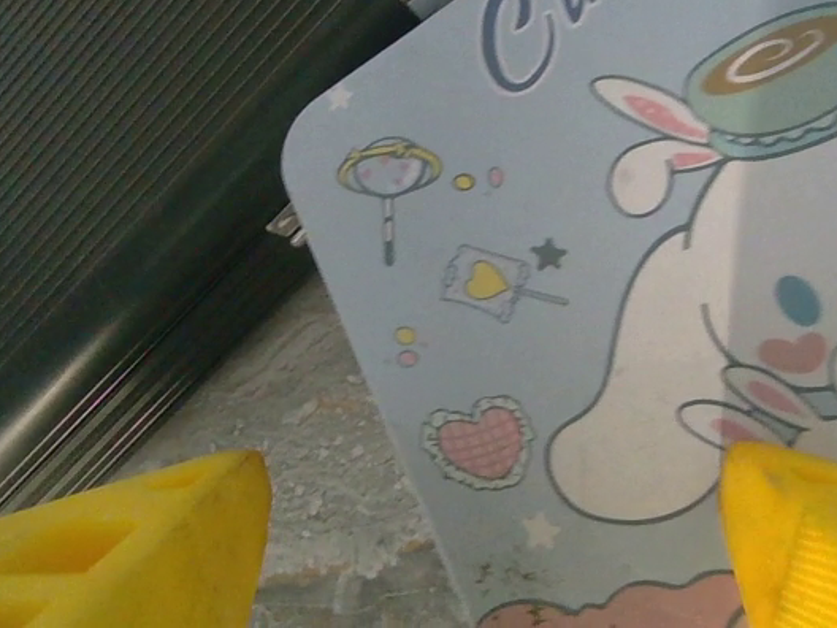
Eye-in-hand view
Prompt: How far should you strafe to line up with the black ribbed case at <110, 105>? Measure in inches.
Response: Left by 4 inches

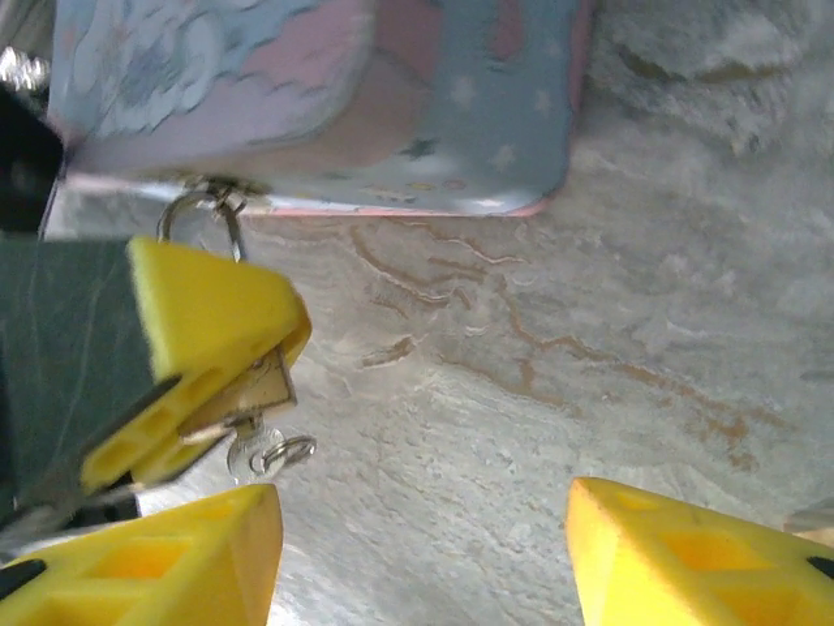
Prompt: How far should you strafe to line up with the padlock at <248, 385>? Measure in inches.
Response: Left by 2 inches

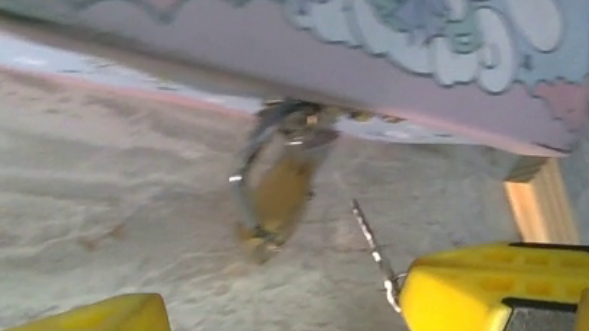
Prompt: How far should you strafe to line up with the padlock at <274, 188>? Measure in inches.
Response: Left by 1 inch

